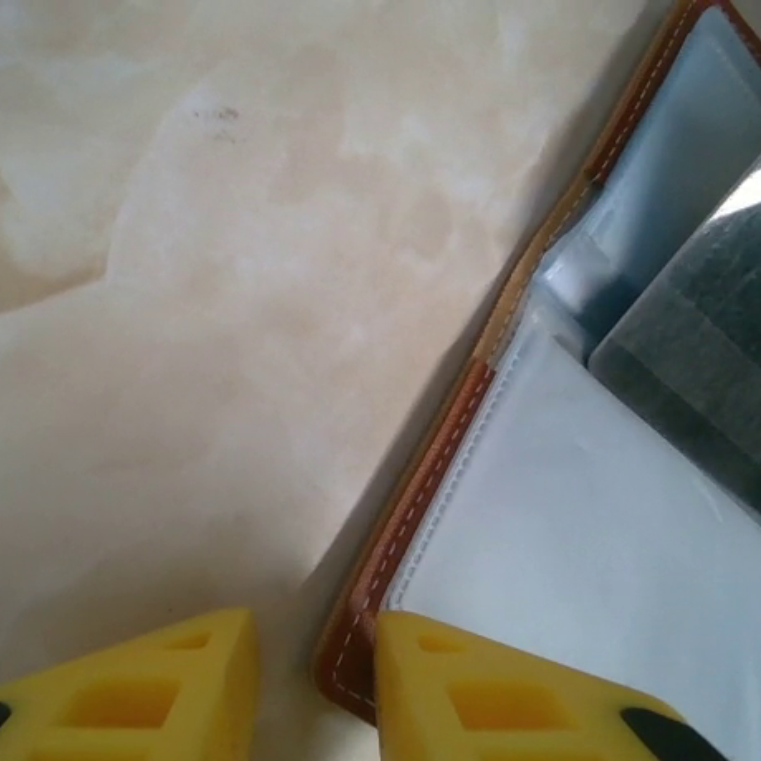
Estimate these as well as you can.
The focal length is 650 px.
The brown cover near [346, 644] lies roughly 0.007 m from the fingertips.
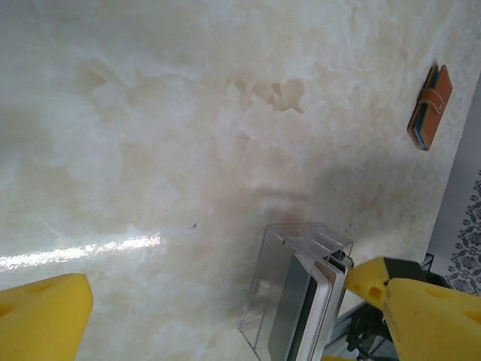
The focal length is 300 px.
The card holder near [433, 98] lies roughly 0.445 m from the fingertips.
